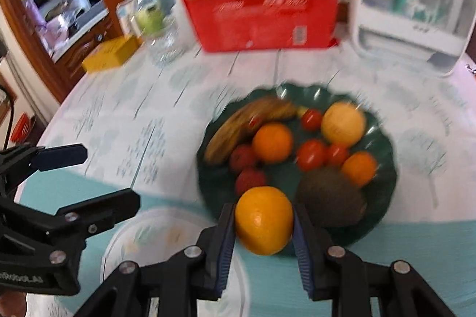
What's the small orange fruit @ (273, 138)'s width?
4.7 cm

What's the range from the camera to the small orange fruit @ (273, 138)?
24.7 cm

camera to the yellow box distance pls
45.5 cm

